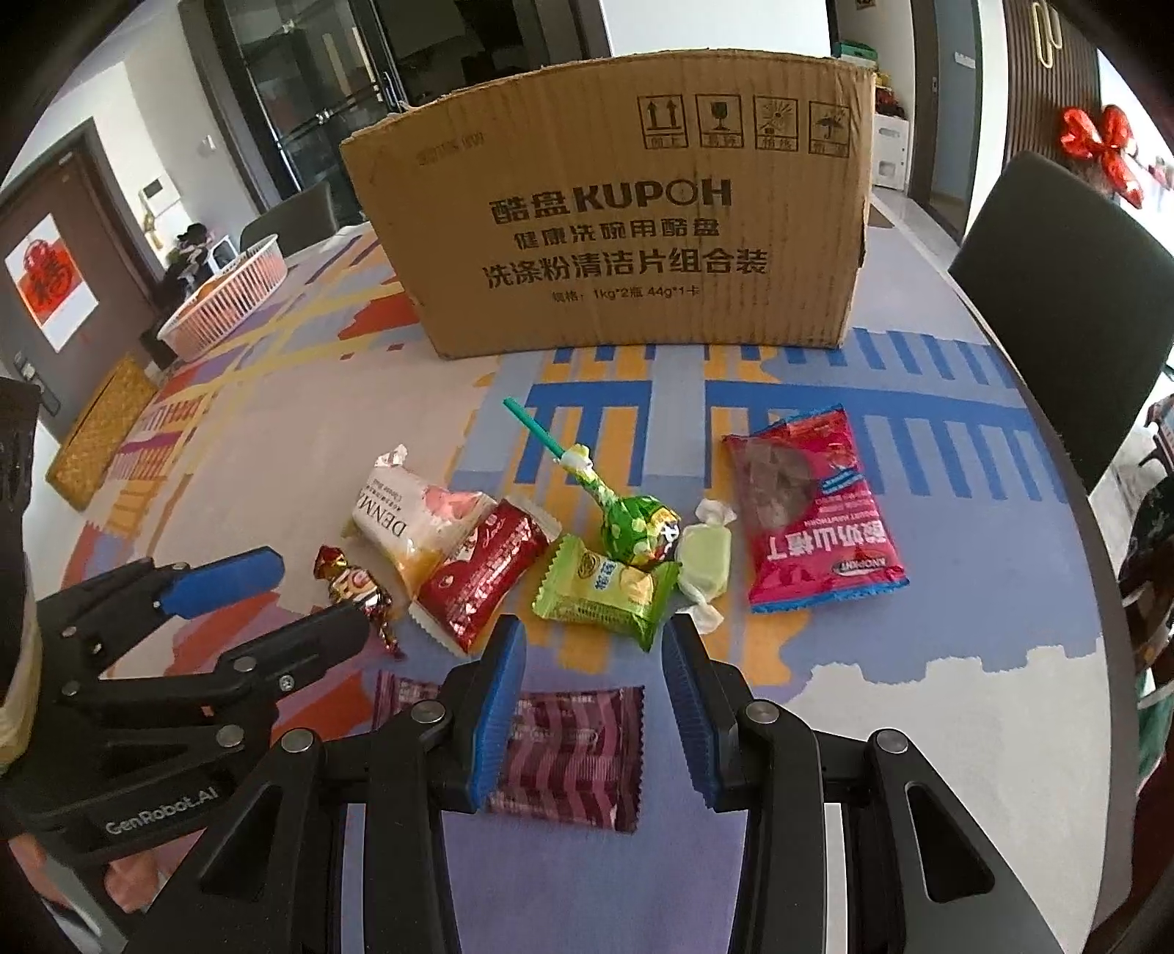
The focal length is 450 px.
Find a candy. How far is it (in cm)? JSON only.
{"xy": [467, 588], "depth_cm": 14.7}
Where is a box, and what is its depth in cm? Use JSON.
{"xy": [687, 197], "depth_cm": 14.9}
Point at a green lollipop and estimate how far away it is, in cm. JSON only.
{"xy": [637, 528], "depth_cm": 14.4}
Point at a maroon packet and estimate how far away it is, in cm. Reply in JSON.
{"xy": [572, 766], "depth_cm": 11.8}
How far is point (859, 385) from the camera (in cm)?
18.8
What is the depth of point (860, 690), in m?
0.12
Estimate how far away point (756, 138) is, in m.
0.12
